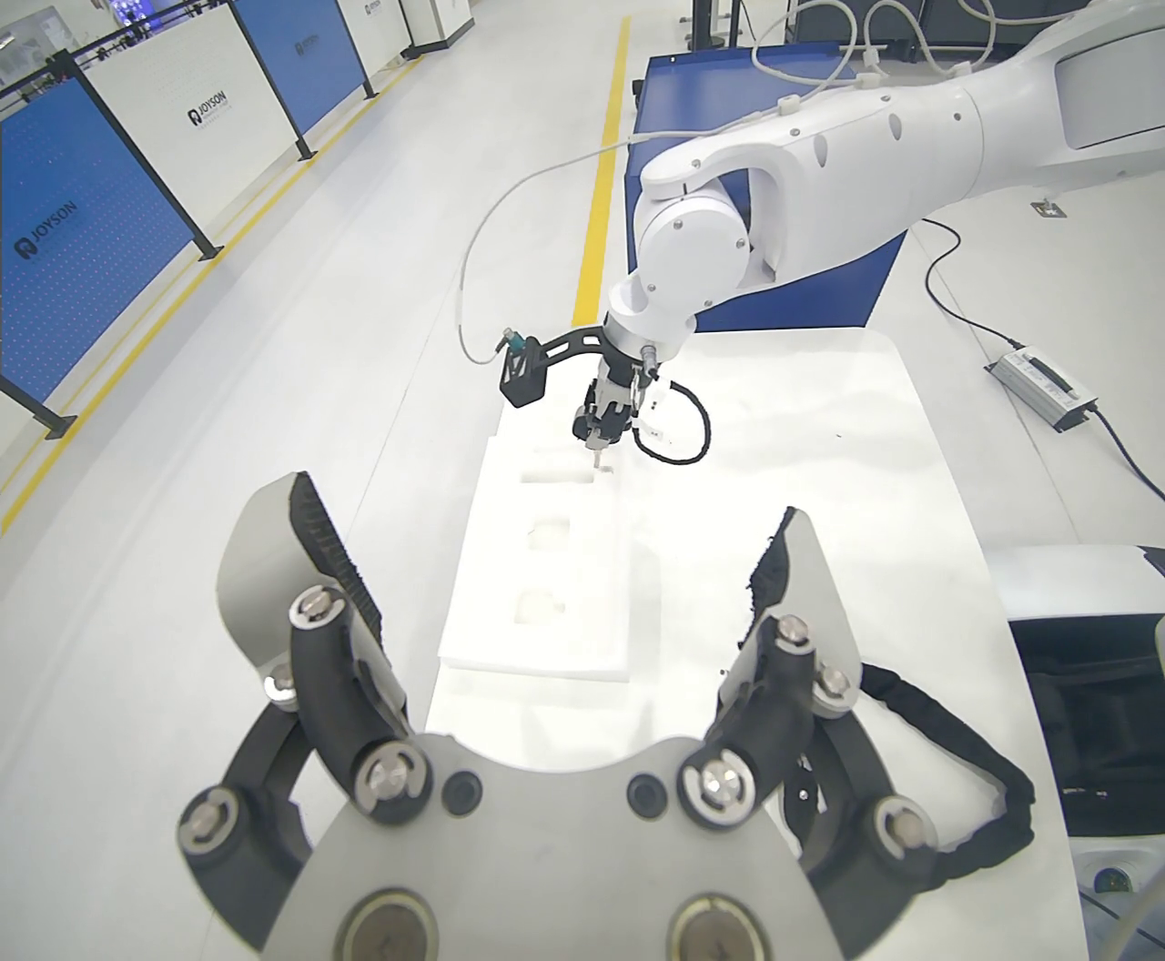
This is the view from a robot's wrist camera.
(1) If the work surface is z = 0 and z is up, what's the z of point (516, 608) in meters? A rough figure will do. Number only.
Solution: 0.03
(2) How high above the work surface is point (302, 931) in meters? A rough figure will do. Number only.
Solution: 0.43
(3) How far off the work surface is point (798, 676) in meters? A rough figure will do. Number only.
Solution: 0.40
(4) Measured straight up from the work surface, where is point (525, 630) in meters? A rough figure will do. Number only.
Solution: 0.03
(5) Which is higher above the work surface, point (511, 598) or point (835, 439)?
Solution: point (511, 598)
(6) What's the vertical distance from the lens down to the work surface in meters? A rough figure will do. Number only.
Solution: 0.49
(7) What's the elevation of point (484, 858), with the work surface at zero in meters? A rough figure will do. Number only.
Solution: 0.42
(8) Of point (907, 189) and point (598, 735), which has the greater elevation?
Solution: point (907, 189)
